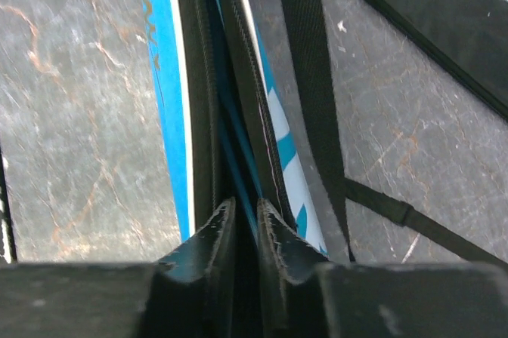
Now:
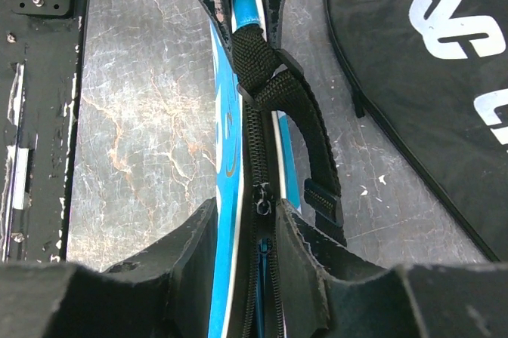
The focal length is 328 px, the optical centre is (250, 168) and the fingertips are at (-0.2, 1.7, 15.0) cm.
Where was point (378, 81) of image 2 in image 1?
out of view
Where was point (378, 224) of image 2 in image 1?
[346, 75]
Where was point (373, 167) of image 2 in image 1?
[329, 15]
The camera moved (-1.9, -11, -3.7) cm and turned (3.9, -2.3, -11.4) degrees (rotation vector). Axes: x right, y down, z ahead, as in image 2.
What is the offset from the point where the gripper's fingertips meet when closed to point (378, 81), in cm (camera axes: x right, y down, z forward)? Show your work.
Same point in image 1: out of view, so can't triangulate
Estimated depth ≈ 35.0 cm
Right of the camera = (x - centre x) · depth / focal length = (378 - 250) · 35.0 / 328 = 13.7 cm
Down from the camera = (y - centre y) · depth / focal length = (81 - 168) · 35.0 / 328 = -9.3 cm
From the fingertips = (right, down, depth) - fingertips = (13.7, -9.3, 35.0) - (-0.2, 1.7, 15.0) = (13.9, -11.0, 20.0) cm
Between the fingers? no
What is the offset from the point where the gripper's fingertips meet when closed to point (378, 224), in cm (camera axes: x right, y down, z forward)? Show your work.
Same point in image 1: (346, 75)
Lens distortion: small
Without the rotation = (346, 75) rotated by (-3.9, 2.3, 11.4) degrees = (373, 119)
Parallax in y = 119 - 224 = -105 px
Pixels from centre = 119 - 168 = -49 px
Depth = (focal length · move down - pixels from centre · move ahead) / parallax = (328 · (-11) - (-49) · (-3.7)) / (-105) = (-3608 - 181.3) / (-105) = -3789.3 / (-105) = 36.1 cm
Right of the camera = (x - centre x) · depth / focal length = (378 - 250) · 36.1 / 328 = 14.1 cm
Down from the camera = (y - centre y) · depth / focal length = (224 - 168) · 36.1 / 328 = 6.2 cm
From the fingertips = (right, down, depth) - fingertips = (14.1, 6.2, 36.1) - (-0.2, 1.7, 15.0) = (14.3, 4.5, 21.1) cm
Between the fingers? no
